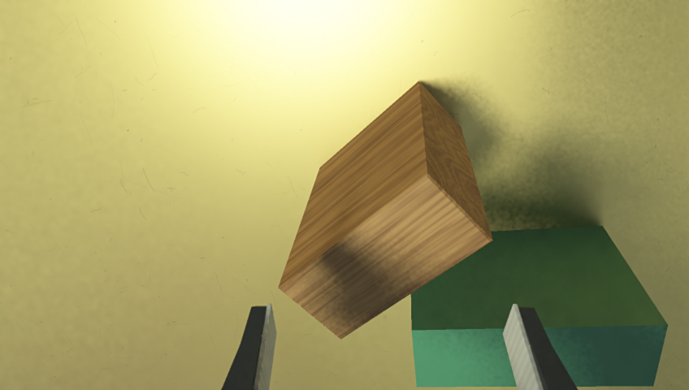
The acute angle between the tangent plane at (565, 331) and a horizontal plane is 0 deg.
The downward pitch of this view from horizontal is 60 deg.
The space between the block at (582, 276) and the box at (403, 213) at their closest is 3.3 cm.
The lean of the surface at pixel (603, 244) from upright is 0 deg.
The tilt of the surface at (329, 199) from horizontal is 90 deg.
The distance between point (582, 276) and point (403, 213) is 12.7 cm.
